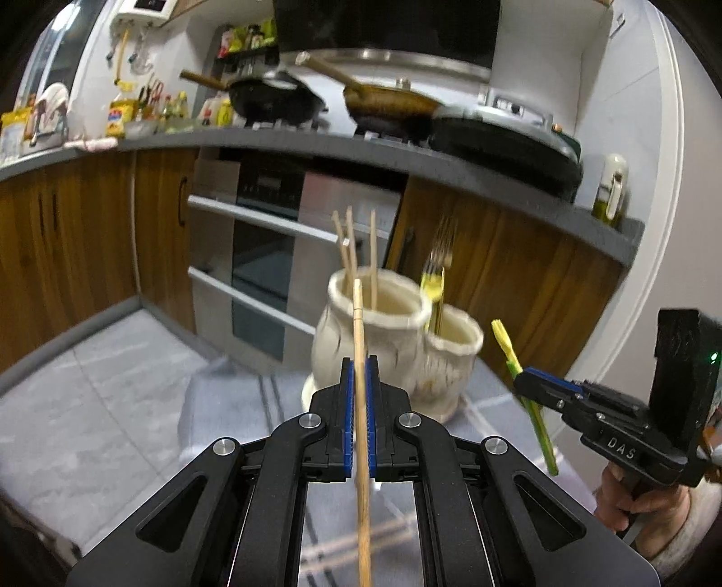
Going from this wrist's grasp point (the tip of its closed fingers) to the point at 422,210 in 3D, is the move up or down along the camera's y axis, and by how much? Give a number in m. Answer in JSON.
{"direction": "up", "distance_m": 0.186}

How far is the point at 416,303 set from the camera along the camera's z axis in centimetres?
23.1

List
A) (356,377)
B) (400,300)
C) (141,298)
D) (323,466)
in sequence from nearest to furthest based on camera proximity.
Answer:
(323,466) → (356,377) → (400,300) → (141,298)

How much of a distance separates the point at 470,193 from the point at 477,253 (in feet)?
0.343

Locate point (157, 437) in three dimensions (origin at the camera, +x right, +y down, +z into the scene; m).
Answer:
(-0.601, 0.411, 0.579)

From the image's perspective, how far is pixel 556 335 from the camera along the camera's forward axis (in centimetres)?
42.8

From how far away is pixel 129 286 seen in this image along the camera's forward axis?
0.921 meters

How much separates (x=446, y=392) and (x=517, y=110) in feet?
3.203

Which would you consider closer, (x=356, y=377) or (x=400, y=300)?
(x=356, y=377)

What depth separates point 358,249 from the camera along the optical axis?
52.3 centimetres

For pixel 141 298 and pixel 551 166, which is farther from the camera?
pixel 141 298

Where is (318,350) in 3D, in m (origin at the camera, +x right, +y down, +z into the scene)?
(-0.034, 0.042, 0.219)

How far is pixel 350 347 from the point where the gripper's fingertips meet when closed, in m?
0.069

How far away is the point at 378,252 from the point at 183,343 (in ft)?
2.979

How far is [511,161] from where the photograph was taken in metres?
0.337

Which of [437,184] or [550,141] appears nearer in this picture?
[550,141]

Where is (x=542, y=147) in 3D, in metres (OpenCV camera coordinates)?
(0.262, -0.218, 0.294)

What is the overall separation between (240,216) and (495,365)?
61.9 centimetres

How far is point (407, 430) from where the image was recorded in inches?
2.90

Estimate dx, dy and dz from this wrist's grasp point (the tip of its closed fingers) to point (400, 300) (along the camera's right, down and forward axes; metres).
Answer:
(0.035, -0.033, 0.115)

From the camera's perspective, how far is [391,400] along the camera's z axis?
9.2cm

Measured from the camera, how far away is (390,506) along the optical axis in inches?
7.77

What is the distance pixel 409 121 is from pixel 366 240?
0.352 m

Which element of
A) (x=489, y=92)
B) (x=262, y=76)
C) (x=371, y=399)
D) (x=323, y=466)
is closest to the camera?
(x=323, y=466)

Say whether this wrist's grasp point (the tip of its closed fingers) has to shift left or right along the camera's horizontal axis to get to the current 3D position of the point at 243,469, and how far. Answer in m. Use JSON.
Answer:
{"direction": "left", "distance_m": 0.032}

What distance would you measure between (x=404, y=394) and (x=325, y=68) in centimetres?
60.4

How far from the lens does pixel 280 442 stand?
0.223ft
